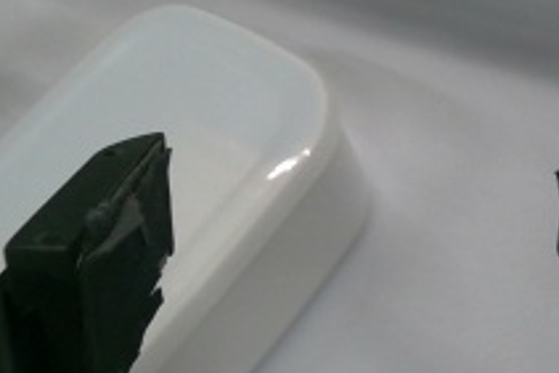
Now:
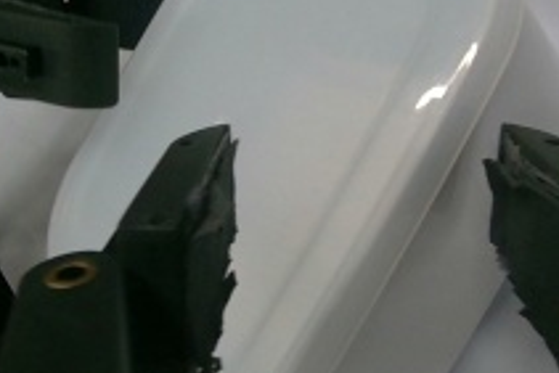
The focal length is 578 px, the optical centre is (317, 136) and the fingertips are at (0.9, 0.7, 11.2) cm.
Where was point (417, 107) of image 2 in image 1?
[269, 176]
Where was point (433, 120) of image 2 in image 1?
[277, 187]
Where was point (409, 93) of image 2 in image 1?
[265, 166]
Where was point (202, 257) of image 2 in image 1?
[110, 277]
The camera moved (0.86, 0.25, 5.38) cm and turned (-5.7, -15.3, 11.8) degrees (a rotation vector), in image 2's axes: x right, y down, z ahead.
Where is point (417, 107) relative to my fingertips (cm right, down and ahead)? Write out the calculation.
In image 1: (269, 176)
Lens distortion: too large to triangulate
Depth ≈ 10.4 cm
Right of the camera = (x - centre x) × depth / focal length = (417 - 317) × 10.4 / 578 = 1.8 cm
Down from the camera = (y - centre y) × depth / focal length = (107 - 136) × 10.4 / 578 = -0.5 cm
Offset = (right, down, depth) - fingertips = (1.8, -0.5, 10.4) - (0.9, 0.7, 11.2) = (0.9, -1.2, -0.8) cm
Between the fingers? maybe
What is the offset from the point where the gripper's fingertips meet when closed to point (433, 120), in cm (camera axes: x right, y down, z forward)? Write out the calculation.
In image 1: (277, 187)
Lens distortion: small
Without the rotation = (277, 187) rotated by (5.7, 15.3, -11.8) degrees = (437, 121)
Disparity in x = 437 - 433 = 4 px, too small to triangulate
Depth ≈ 10.2 cm
Right of the camera = (x - centre x) × depth / focal length = (433 - 317) × 10.2 / 578 = 2.0 cm
Down from the camera = (y - centre y) × depth / focal length = (120 - 136) × 10.2 / 578 = -0.3 cm
Offset = (right, down, depth) - fingertips = (2.0, -0.3, 10.2) - (0.9, 0.7, 11.2) = (1.1, -1.0, -1.0) cm
Between the fingers? maybe
